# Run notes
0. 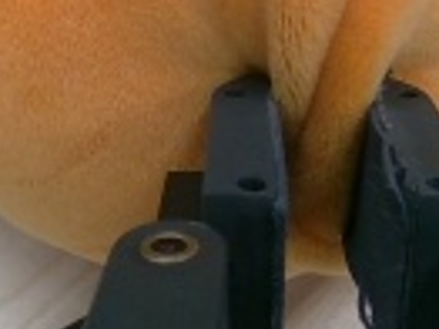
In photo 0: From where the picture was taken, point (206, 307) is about 6.5 cm away.
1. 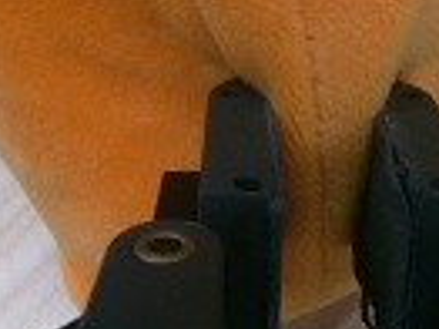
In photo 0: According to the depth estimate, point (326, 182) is 10.0 cm from the camera.
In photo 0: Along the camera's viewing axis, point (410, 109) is 9.2 cm out.
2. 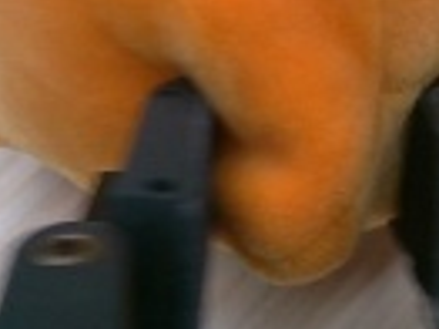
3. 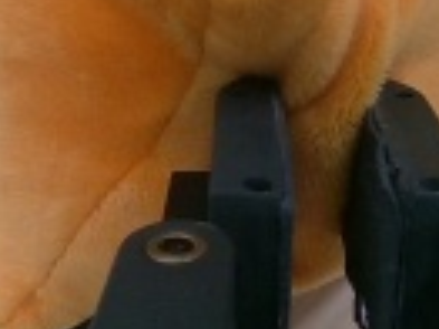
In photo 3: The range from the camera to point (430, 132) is 8.9 cm.
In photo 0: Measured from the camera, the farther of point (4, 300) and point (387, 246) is point (4, 300).
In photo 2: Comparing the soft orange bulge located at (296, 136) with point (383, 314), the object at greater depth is point (383, 314).
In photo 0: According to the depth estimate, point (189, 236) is 7.4 cm from the camera.
